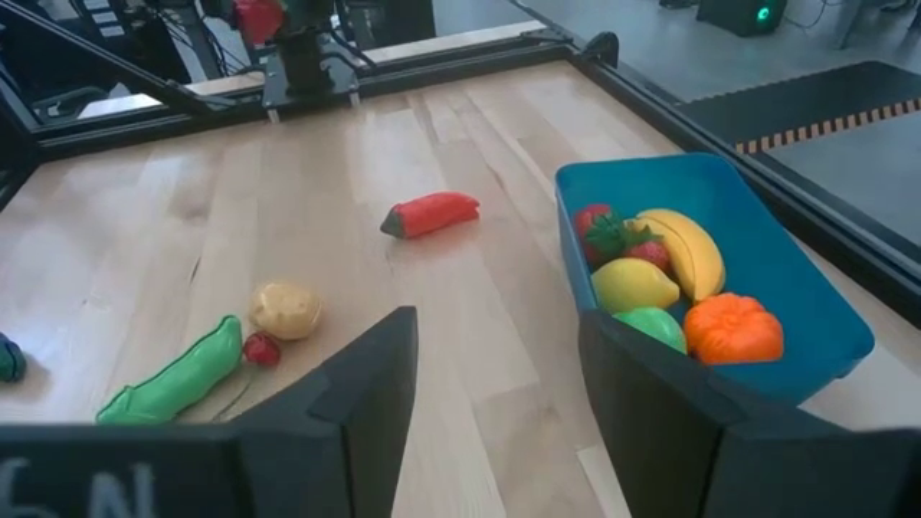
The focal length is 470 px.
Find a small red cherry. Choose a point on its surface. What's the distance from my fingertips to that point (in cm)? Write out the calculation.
Where the fingertips would meet: at (503, 334), depth: about 10.9 cm
Small red cherry: at (261, 348), depth: about 31.0 cm
Forward = object depth - fingertip depth = 31.0 - 10.9 = 20.1 cm
Right of the fingertips: about -14.3 cm
Down from the fingertips: about 4.4 cm
Straight-line distance = sqrt(forward^2 + right^2 + down^2) = sqrt(20.1^2 + (-14.3)^2 + 4.4^2) = 25.1 cm
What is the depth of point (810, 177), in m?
1.781
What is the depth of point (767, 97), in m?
2.198
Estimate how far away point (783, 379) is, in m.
0.228
